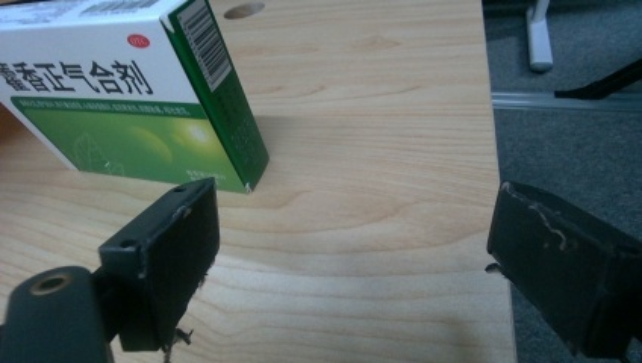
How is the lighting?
Somewhat dim and uneven
what depth is point (24,220) at
No need to be exact. Reply in plain English.
The estimated depth of point (24,220) from the camera is 7 inches.
Is the distance from the camera to point (444,150) greater than the distance to point (226,283)?
yep
Camera-to-medicine box at (129,99) range? No need to be exact. Reply in plain English.
The camera's distance to the medicine box at (129,99) comes out to 6 inches.
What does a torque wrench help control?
It helps control how tightly a bolt or nut is fastened.
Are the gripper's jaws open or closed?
Wide open
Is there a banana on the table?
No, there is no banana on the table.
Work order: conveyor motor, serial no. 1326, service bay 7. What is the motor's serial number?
The motor's serial number is 1326.
What's the camera's distance to point (423,232)? No need to be exact. Reply in plain English.
From the viewpoint of this photo, point (423,232) is 5 inches away.
